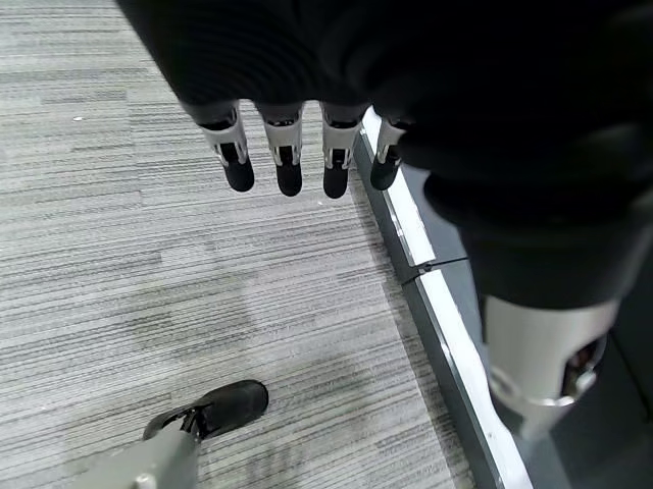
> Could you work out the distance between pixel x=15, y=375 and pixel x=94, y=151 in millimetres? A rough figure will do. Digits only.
419
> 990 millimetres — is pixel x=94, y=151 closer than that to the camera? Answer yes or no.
yes
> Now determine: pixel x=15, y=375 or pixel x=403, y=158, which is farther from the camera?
pixel x=15, y=375
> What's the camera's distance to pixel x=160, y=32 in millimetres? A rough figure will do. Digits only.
63
